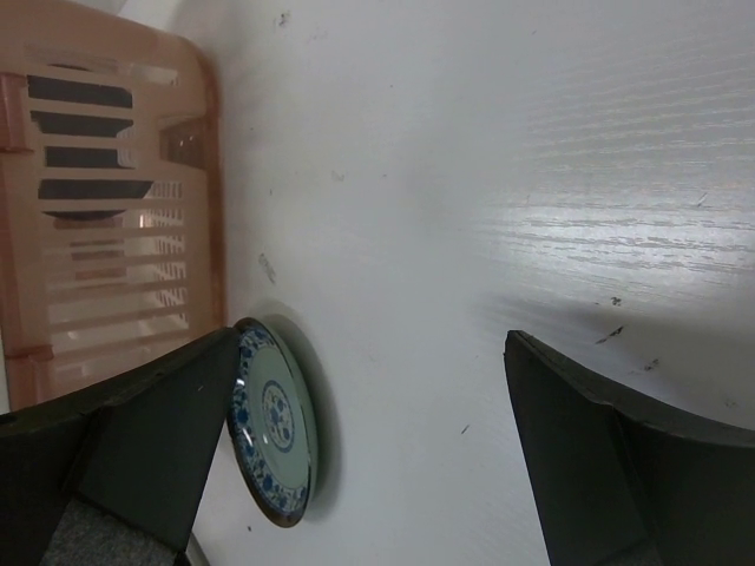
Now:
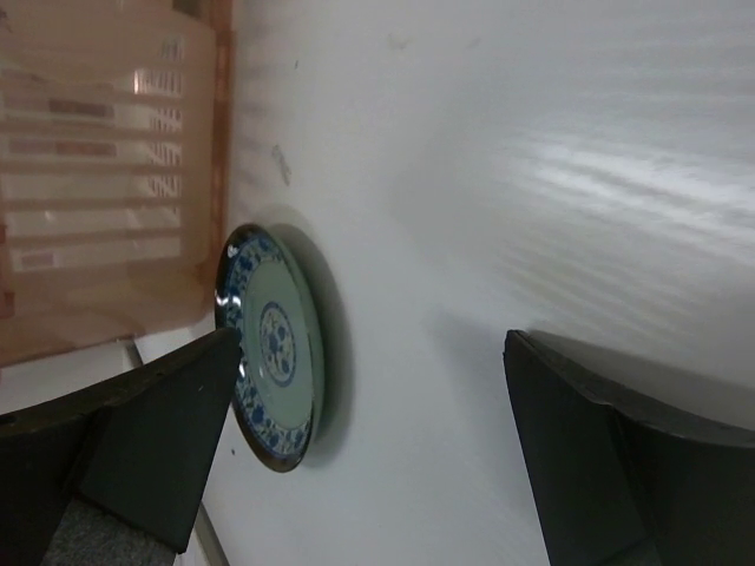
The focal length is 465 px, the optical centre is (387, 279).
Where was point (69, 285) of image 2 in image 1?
hidden
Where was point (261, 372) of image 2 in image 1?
[266, 440]
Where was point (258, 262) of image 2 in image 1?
[256, 349]
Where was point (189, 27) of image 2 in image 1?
[187, 173]
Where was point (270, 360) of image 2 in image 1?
[273, 431]
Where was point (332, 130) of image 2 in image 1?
[301, 239]
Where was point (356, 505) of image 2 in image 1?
[355, 541]
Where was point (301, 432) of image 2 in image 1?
[304, 488]
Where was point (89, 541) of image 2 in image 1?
on the gripper
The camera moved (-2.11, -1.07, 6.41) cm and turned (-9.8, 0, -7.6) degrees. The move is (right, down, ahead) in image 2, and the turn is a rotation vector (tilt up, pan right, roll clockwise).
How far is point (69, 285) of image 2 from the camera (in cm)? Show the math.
Same point in image 1: hidden, so can't triangulate
Estimated depth: about 29.1 cm
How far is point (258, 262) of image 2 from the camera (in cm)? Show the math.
Same point in image 1: (256, 349)
Lens distortion: small
Without the rotation = (256, 349) rotated by (9.8, 0, 7.6) degrees = (254, 251)
Parallax in y = 251 - 262 = -11 px
Pixels from centre = 251 - 279 = -28 px
Depth = (focal length * move down - pixels from centre * move ahead) / parallax = (465 * (-1.07) - (-28) * 6.41) / (-11) = (-497.55 - (-179.48)) / (-11) = -318.07 / (-11) = 28.9 cm
